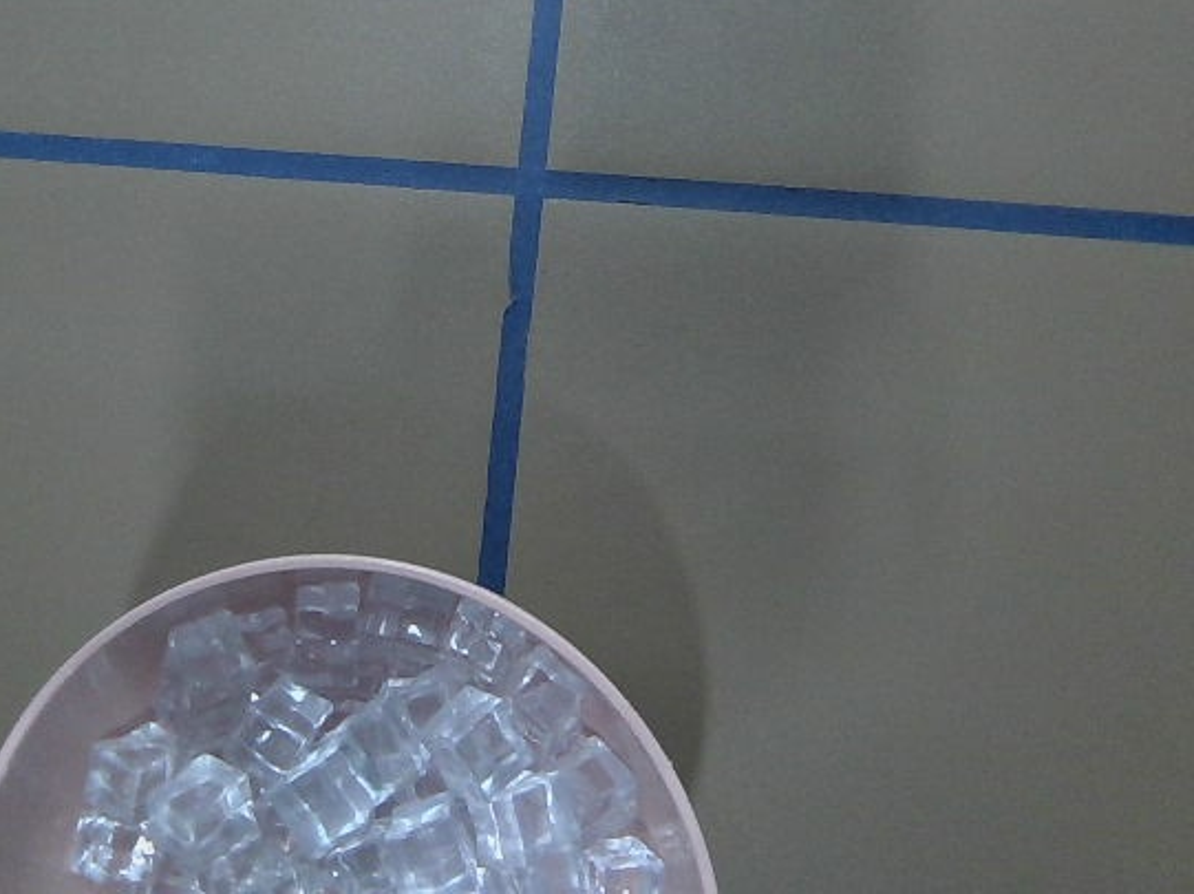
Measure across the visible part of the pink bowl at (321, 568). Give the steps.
True size ≈ 16.6 cm
Edge pixels: (16, 725), (645, 725)
Size in pixels = 645 − 16 = 629 px
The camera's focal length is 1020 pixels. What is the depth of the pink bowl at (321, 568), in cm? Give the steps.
Distance from the camera = focal length × true size / size in pixels = 1020 × 16.6 / 629 = 26.9 cm
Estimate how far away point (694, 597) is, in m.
0.353
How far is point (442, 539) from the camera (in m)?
0.361
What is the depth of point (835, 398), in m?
0.352
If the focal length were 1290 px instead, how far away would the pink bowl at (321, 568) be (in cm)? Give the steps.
Distance from the camera = focal length × true size / size in pixels = 1290 × 16.6 / 629 = 34.0 cm
